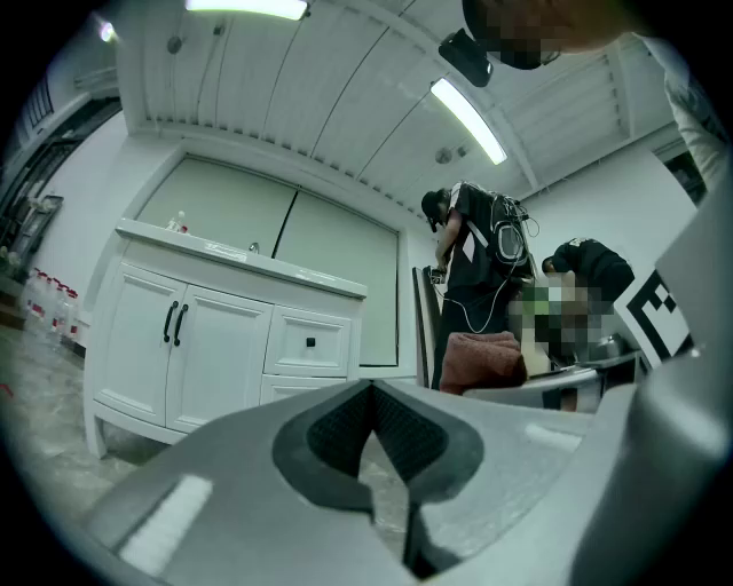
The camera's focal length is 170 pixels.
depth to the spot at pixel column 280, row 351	50 centimetres
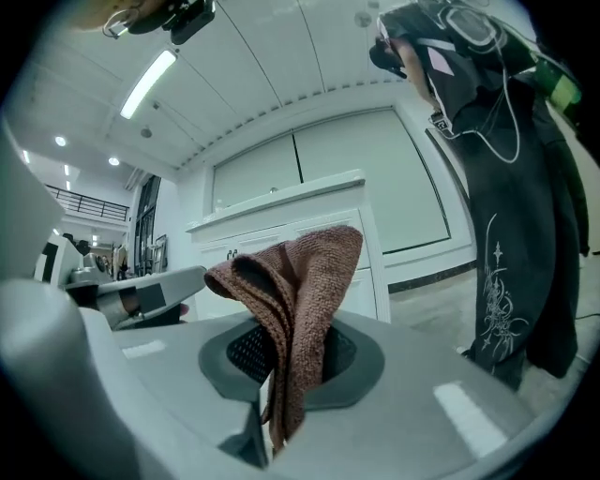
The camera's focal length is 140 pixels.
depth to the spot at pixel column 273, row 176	208 centimetres
